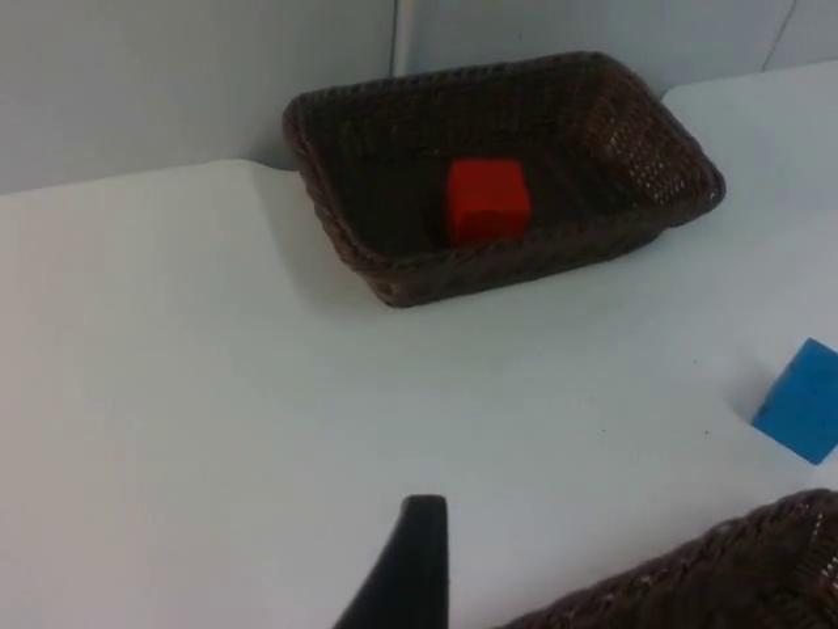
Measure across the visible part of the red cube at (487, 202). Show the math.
True size ≈ 5.6 cm
Edge pixels: (448, 202), (529, 202)
Size in the image = 529 - 448 = 81 px
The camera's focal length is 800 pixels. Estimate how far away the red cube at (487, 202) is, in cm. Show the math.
Distance from the camera = focal length × true size / size in the image = 800 × 5.6 / 81 = 55.3 cm
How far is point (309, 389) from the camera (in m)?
0.522
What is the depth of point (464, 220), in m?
0.551
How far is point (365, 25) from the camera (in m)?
0.597
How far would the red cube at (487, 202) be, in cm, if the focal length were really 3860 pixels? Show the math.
Distance from the camera = focal length × true size / size in the image = 3860 × 5.6 / 81 = 266.9 cm
